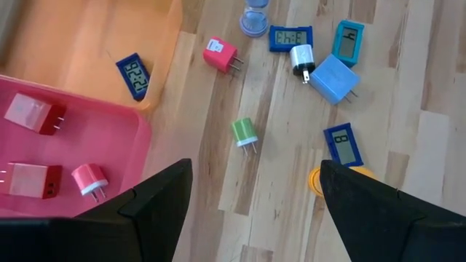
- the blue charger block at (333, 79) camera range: 32.6 centimeters
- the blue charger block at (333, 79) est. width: 5.5 centimeters
